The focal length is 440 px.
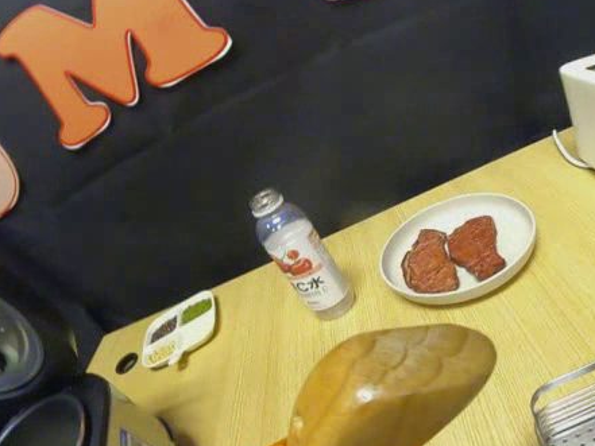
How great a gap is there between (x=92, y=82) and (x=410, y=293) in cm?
59.2

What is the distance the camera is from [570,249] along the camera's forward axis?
402 millimetres

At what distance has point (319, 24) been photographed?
1.862 feet

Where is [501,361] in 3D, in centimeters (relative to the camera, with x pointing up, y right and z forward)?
(-13.9, 18.0, 33.6)

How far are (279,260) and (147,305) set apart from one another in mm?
496

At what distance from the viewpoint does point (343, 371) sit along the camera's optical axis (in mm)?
78

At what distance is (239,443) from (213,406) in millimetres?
88

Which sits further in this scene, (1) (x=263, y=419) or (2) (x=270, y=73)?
(2) (x=270, y=73)

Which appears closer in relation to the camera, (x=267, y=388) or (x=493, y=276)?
(x=493, y=276)

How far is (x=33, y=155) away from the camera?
67.9 centimetres

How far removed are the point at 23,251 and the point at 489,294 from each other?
2.824ft

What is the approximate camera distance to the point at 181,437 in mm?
454

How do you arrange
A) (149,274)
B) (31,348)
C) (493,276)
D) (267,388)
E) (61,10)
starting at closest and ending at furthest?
1. (31,348)
2. (493,276)
3. (267,388)
4. (61,10)
5. (149,274)

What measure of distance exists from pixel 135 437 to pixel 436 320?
0.33m

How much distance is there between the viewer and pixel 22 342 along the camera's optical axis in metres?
0.33

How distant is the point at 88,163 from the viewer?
2.262 feet

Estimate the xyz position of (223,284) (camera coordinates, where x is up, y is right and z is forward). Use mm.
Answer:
(-126, -134, 764)

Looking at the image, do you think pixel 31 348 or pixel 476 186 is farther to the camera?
pixel 476 186

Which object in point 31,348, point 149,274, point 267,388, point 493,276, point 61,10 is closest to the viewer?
point 31,348

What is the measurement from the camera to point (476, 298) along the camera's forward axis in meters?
0.42

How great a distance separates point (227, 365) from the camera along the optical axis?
0.55m

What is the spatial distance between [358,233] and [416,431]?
610 millimetres

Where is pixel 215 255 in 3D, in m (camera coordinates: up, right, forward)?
(-0.067, -0.152, 0.782)
